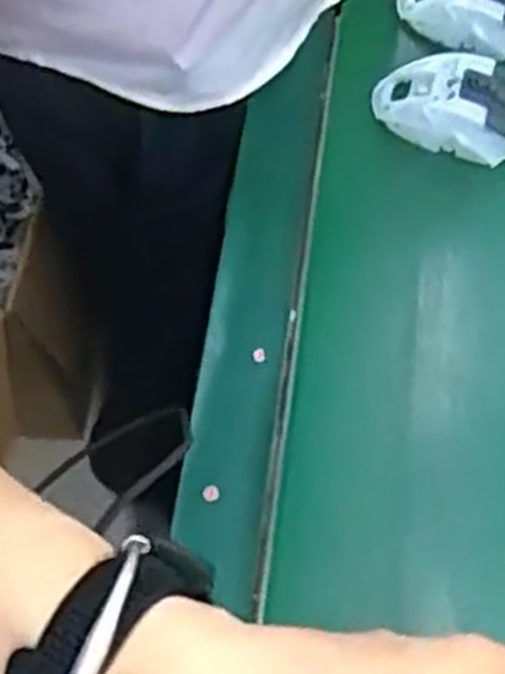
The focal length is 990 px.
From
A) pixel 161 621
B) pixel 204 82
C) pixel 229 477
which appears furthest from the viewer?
pixel 204 82

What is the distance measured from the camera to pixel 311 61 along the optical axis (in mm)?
705

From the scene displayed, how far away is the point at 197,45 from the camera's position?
608 mm

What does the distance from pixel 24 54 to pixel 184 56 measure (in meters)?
0.113

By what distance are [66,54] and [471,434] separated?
35.2 cm

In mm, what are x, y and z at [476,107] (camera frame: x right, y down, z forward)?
(147, -151, 637)

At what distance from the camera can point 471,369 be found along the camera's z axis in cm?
62.4

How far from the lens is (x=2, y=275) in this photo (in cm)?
118.6

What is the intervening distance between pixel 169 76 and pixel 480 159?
8.38 inches

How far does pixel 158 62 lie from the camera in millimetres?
616

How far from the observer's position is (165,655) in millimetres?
257

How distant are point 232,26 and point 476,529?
0.340m

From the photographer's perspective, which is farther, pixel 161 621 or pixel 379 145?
pixel 379 145

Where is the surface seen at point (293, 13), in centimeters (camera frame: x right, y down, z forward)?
(2.8, -22.3, 66.7)

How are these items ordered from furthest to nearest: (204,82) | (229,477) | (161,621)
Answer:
(204,82) → (229,477) → (161,621)

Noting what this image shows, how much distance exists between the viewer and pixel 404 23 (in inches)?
27.76

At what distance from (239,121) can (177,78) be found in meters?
0.067

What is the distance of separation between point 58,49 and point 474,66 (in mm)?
274

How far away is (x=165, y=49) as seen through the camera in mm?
608

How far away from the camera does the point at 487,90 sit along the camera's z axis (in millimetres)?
643

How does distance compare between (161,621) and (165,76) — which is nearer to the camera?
(161,621)

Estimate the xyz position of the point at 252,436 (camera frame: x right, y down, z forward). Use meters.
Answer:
(0.001, 0.057, 0.585)
